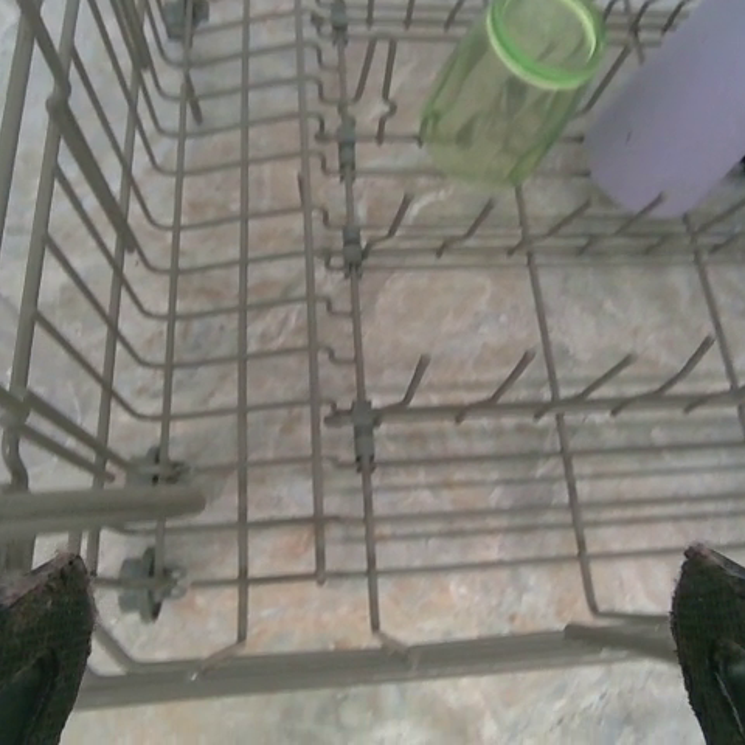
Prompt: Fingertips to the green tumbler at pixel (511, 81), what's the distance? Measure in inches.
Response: 10.9 inches.

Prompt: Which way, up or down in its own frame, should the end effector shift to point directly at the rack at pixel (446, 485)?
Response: Down.

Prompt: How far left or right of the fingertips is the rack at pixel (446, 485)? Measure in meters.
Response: 0.037 meters to the right.

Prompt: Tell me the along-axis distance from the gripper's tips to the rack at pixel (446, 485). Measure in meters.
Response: 0.212 meters.

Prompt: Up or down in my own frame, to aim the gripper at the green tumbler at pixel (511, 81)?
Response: Up.

